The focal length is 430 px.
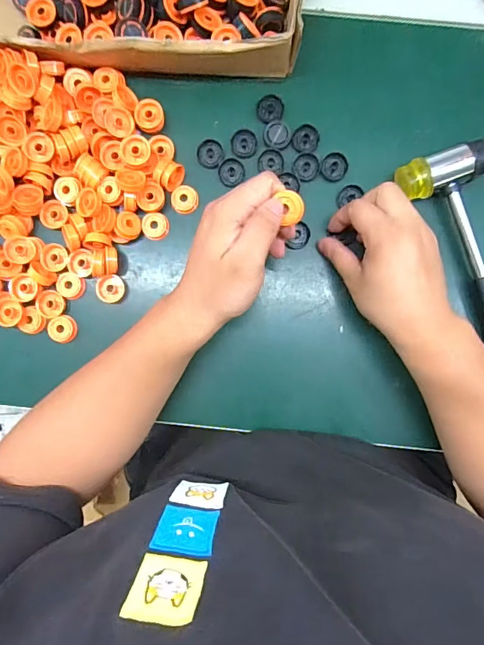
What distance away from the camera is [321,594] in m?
0.227

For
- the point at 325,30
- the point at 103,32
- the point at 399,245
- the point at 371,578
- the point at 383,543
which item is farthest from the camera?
the point at 325,30

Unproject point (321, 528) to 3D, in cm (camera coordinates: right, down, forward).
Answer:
(5.2, 13.4, 28.0)

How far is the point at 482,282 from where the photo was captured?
383mm

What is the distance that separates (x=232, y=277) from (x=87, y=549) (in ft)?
0.626

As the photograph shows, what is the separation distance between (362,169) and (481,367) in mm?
204

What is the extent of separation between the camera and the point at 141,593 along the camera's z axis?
8.58 inches

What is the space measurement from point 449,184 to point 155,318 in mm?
281

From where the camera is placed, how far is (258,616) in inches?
8.37

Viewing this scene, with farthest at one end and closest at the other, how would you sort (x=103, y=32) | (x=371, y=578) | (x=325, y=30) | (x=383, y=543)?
(x=325, y=30), (x=103, y=32), (x=383, y=543), (x=371, y=578)

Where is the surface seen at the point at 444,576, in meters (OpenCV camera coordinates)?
(0.112, 0.141, 0.237)

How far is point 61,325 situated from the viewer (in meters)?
0.399

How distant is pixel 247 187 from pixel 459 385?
8.71 inches

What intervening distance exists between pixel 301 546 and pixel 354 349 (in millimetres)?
196

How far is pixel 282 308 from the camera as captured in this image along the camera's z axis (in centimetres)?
40.6

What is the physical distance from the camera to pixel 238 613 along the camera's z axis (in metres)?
0.213

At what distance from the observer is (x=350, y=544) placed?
26.3cm

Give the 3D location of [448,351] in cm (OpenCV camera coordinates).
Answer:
(16.1, 2.2, 33.4)

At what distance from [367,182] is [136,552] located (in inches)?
13.72

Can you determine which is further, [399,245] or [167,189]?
[167,189]

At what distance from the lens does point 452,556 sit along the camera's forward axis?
0.828 feet

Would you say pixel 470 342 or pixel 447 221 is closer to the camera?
pixel 470 342
